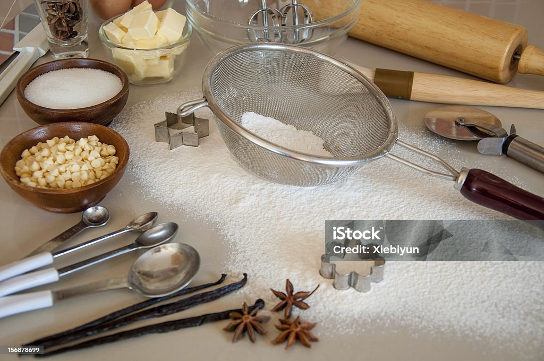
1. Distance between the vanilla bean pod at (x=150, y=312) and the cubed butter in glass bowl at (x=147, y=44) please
292 mm
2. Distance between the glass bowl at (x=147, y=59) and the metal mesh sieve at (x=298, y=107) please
149 mm
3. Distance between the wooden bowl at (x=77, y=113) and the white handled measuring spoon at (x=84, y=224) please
107 mm
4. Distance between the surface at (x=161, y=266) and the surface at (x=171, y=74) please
261 mm
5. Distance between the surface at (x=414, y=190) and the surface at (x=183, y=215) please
192 mm
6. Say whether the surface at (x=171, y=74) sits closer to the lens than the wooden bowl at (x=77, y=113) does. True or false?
false
